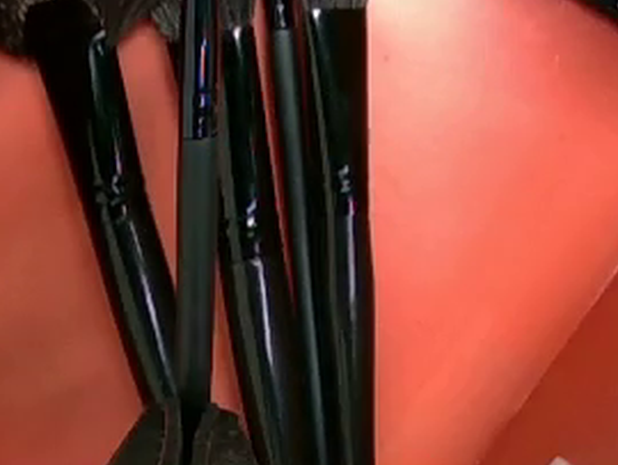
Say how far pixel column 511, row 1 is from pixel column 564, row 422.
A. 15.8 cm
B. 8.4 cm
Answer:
B. 8.4 cm
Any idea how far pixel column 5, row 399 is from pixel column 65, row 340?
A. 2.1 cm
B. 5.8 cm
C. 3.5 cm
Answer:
A. 2.1 cm
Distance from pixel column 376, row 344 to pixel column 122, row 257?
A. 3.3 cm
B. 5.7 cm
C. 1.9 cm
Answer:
B. 5.7 cm
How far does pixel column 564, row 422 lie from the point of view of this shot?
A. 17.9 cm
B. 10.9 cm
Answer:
A. 17.9 cm
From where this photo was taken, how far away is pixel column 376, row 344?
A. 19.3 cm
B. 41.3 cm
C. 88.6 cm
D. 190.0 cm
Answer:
A. 19.3 cm
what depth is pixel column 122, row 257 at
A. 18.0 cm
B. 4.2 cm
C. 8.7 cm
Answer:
A. 18.0 cm
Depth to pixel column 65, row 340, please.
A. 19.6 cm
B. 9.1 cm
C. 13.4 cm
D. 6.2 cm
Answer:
A. 19.6 cm
